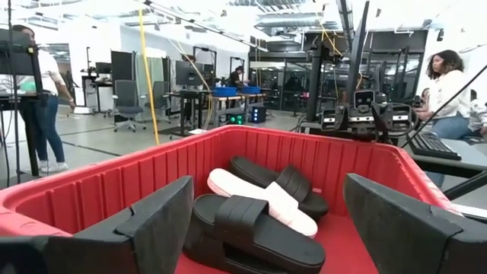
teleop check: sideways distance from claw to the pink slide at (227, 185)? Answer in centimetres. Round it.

Left: 5 centimeters

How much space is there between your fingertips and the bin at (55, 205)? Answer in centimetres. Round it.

About 29 centimeters

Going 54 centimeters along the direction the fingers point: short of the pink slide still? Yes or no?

No

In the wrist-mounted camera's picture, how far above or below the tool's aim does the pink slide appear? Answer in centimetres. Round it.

Down: 21 centimeters

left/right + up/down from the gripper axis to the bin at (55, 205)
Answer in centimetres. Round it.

Left: 23 centimeters, then down: 11 centimeters

